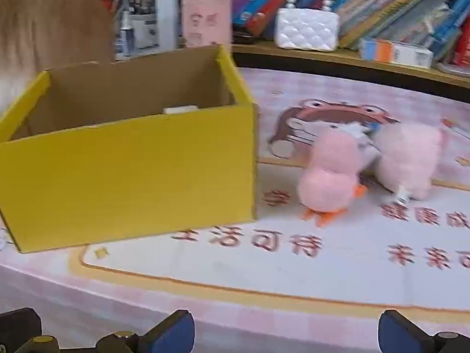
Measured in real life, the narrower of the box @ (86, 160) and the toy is the toy.
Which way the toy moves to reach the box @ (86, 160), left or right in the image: left.
